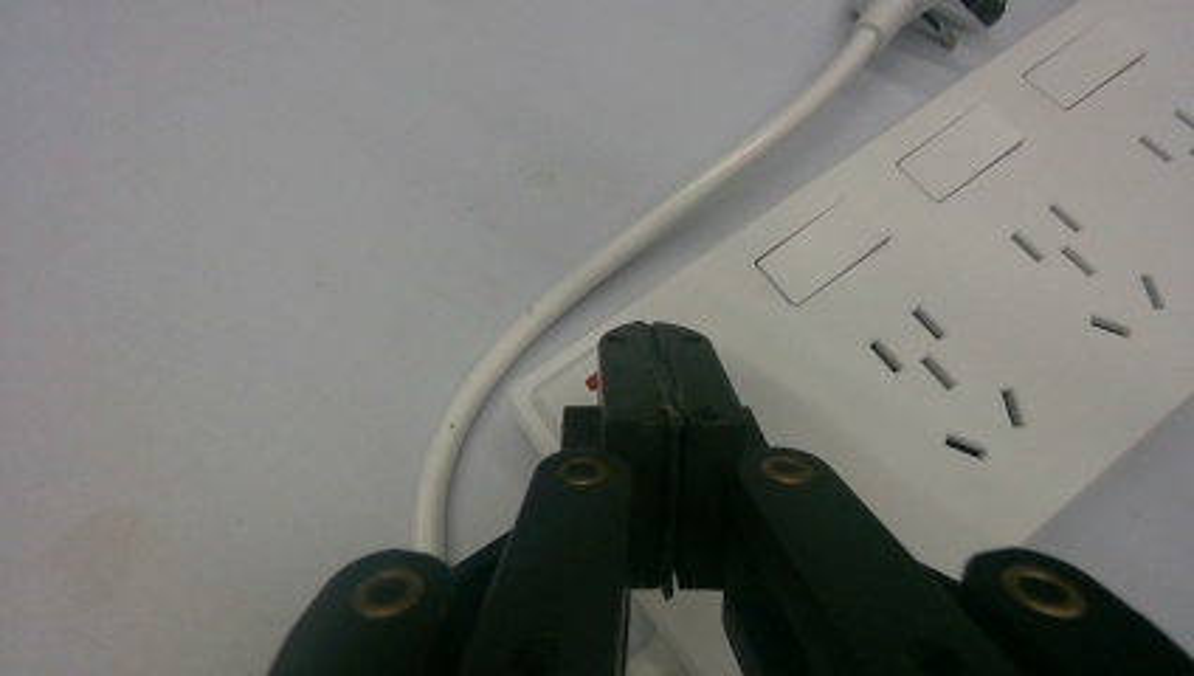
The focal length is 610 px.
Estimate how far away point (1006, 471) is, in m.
0.12
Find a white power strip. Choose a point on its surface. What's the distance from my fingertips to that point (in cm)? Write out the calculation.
Where the fingertips would meet: pixel (644, 373), depth ≈ 11.2 cm
White power strip: pixel (941, 314), depth ≈ 13.0 cm
Ahead = object depth − fingertip depth = 13.0 − 11.2 = 1.8 cm
Right of the fingertips ≈ 6.5 cm
Down from the fingertips ≈ -1.1 cm
Total distance = √(ahead² + right² + down²) = √(1.8² + 6.5² + (-1.1)²) = 6.8 cm
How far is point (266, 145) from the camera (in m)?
0.18
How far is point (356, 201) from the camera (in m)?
0.17
